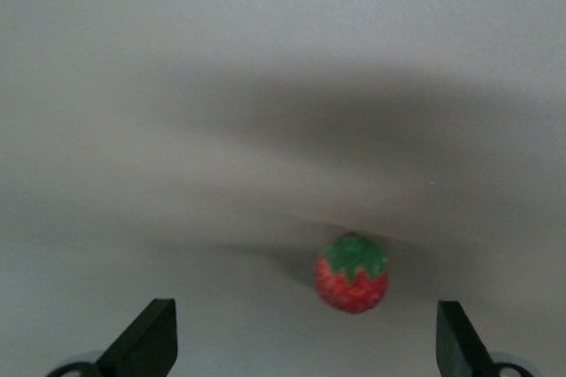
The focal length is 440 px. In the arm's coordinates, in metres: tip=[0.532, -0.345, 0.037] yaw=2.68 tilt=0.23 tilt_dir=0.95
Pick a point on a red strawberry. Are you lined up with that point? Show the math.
Red strawberry: pixel (350, 269)
Spot straight below the gripper: (313, 268)
Gap right in the picture: about 0.016 m
Gap up in the picture: about 0.004 m
Picture right, in the arm's axes = (cos(yaw), sin(yaw)) = (cos(2.68), sin(2.68)) = (-0.895, 0.445)
Picture up, in the arm's axes = (-sin(yaw), cos(yaw)) = (-0.445, -0.895)
Move = gap right * picture right + gap up * picture up = 0.016 * (-0.895, 0.445) + 0.004 * (-0.445, -0.895) = (-0.016, 0.004) m
New position = tip + move = (0.532, -0.345) + (-0.016, 0.004) = (0.516, -0.341) m
Distance to move = sqrt((-0.016)^2 + 0.004^2) = 0.016 m
Lined up (within 0.02 m)? 0.016 < 0.02, so yes
